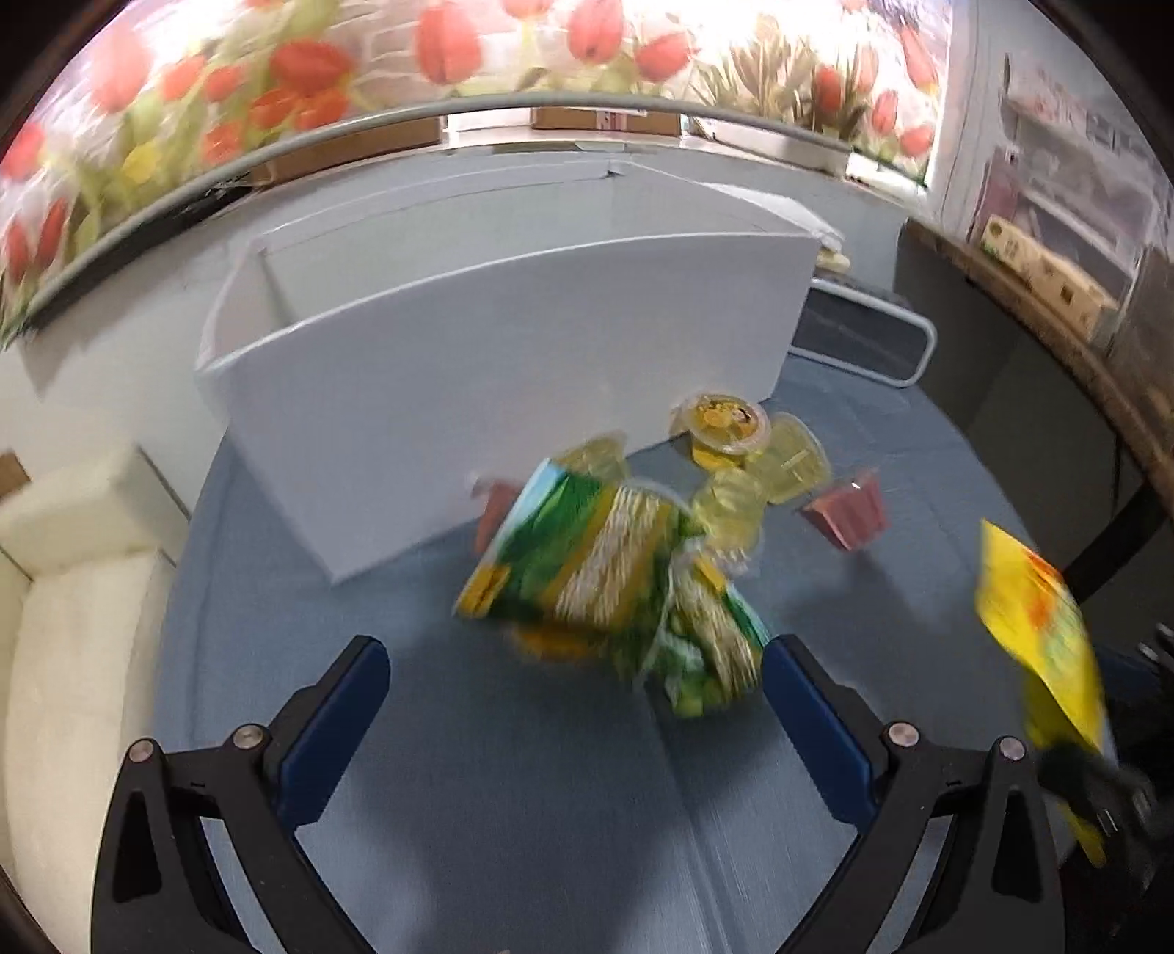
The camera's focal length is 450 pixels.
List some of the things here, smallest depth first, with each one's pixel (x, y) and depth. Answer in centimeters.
- white box: [369, 359], 12.4 cm
- green snack packet: [624, 568], 13.6 cm

